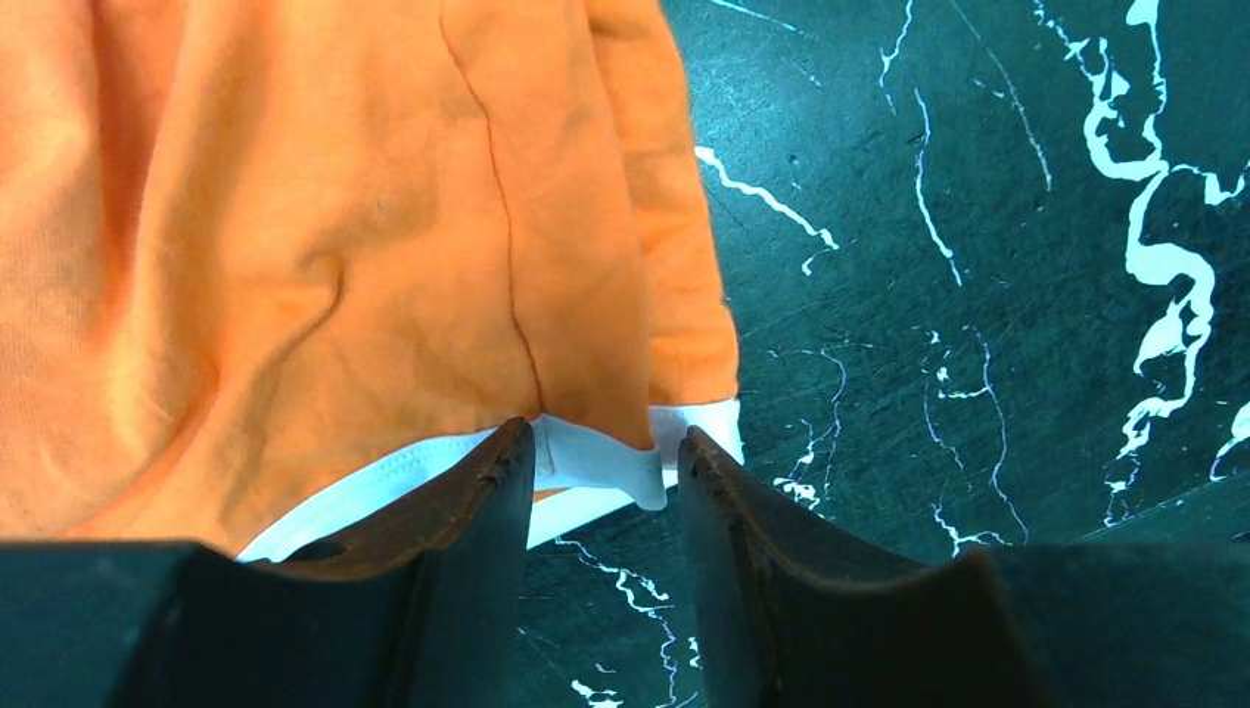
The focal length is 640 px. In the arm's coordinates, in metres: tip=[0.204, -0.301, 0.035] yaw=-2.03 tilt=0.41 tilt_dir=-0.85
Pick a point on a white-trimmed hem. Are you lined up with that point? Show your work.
White-trimmed hem: pixel (613, 475)
Going straight down, the gripper lands at: (603, 435)
Gap right in the image: about 0.002 m
Gap up in the image: about -0.010 m
Image right, in the arm's axes = (cos(yaw), sin(yaw)) = (cos(-2.03), sin(-2.03)) = (-0.443, -0.896)
Image up, in the arm's axes = (-sin(yaw), cos(yaw)) = (0.896, -0.443)
Move = gap right * image right + gap up * image up = 0.002 * (-0.443, -0.896) + (-0.010) * (0.896, -0.443) = (-0.010, 0.003) m
New position = tip + move = (0.204, -0.301) + (-0.010, 0.003) = (0.194, -0.298) m
Length of the move = sqrt((-0.010)^2 + 0.003^2) = 0.010 m
Lined up (within 0.02 m)? 0.010 < 0.02, so yes
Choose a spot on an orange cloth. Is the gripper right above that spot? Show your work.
Orange cloth: pixel (357, 232)
Going straight down, the gripper lands at: (603, 435)
Gap right in the image: about -0.047 m
Gap up in the image: about 0.050 m
Image right, in the arm's axes = (cos(yaw), sin(yaw)) = (cos(-2.03), sin(-2.03)) = (-0.443, -0.896)
Image up, in the arm's axes = (-sin(yaw), cos(yaw)) = (0.896, -0.443)
Move = gap right * image right + gap up * image up = -0.047 * (-0.443, -0.896) + 0.050 * (0.896, -0.443) = (0.066, 0.020) m
New position = tip + move = (0.204, -0.301) + (0.066, 0.020) = (0.270, -0.281) m
Length of the move = sqrt(0.066^2 + 0.020^2) = 0.069 m
Lined up (within 0.02 m)? 0.069 >= 0.02, so no
